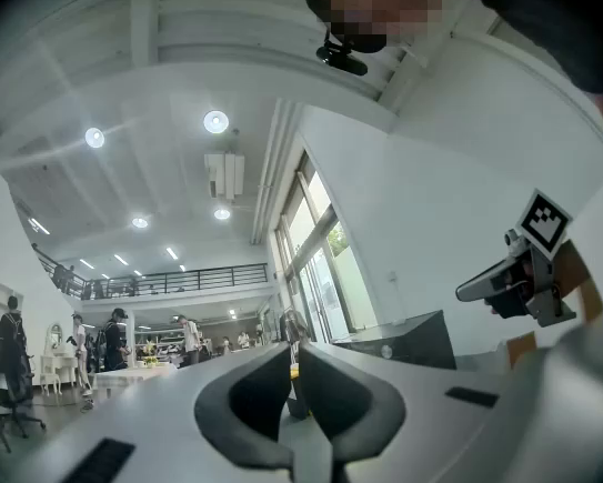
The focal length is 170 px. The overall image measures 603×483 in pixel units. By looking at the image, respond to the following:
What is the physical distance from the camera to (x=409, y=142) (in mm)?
1244

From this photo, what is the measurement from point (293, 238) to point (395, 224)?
11.872ft

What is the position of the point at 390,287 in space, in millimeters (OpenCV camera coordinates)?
(902, 445, 1542)

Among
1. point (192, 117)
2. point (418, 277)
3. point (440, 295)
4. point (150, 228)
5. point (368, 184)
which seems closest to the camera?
point (440, 295)

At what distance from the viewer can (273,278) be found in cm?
580.4

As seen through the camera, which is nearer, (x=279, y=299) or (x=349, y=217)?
(x=349, y=217)

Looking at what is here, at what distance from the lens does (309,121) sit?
284.1 cm

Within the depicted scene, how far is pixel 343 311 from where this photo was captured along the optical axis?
2666mm

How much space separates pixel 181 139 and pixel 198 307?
5137 millimetres

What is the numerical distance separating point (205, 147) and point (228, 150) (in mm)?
610

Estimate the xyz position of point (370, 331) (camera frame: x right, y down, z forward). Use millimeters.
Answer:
(522, 660, 1093)

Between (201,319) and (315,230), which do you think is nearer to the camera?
(315,230)

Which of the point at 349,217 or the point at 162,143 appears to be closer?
the point at 349,217

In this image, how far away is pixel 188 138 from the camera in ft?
11.39

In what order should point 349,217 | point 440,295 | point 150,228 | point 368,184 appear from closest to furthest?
point 440,295 → point 368,184 → point 349,217 → point 150,228

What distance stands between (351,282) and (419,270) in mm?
1402

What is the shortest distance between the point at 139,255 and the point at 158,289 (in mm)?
1511

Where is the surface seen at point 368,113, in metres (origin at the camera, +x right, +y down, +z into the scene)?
(0.579, -1.110, 1.224)

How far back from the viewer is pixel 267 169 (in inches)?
169.33

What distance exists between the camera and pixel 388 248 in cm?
157.1

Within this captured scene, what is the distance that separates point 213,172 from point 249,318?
203.83 inches

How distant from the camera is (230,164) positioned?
14.031 feet

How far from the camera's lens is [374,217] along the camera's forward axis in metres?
1.71
